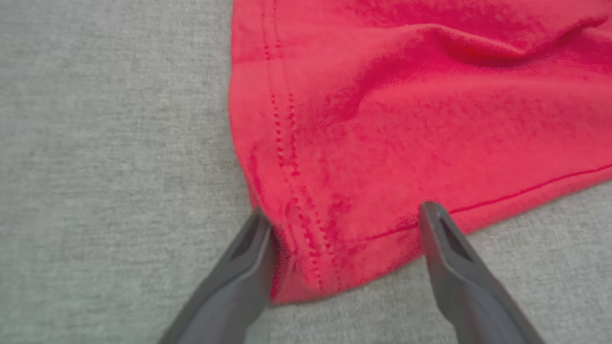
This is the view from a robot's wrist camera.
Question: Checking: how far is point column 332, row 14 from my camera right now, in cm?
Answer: Point column 332, row 14 sits about 16.2 cm away.

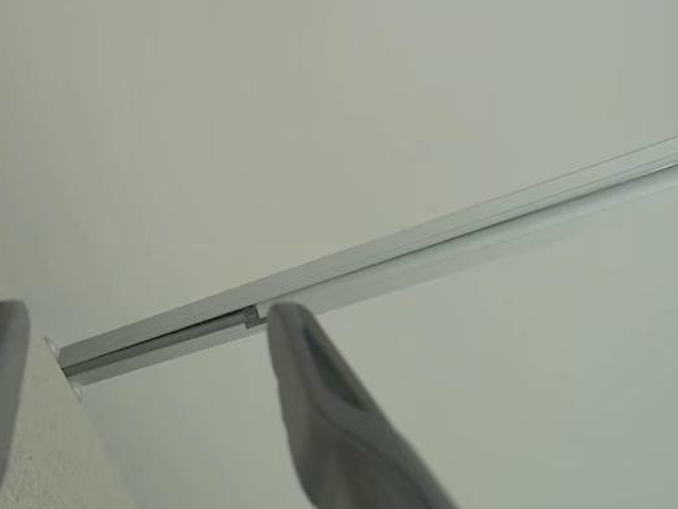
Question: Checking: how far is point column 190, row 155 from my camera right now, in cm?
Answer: Point column 190, row 155 sits about 67.5 cm away.

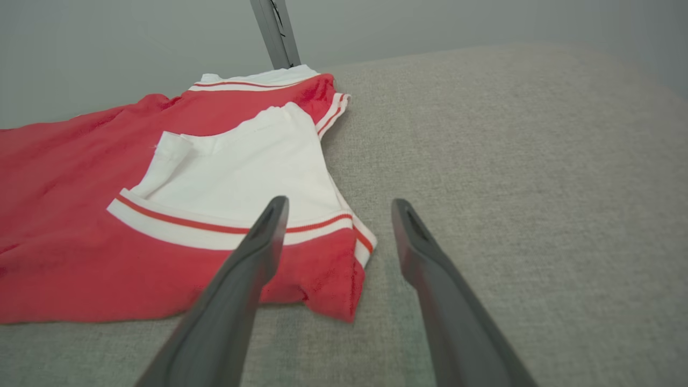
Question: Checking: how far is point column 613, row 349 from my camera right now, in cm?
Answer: Point column 613, row 349 sits about 9.8 cm away.

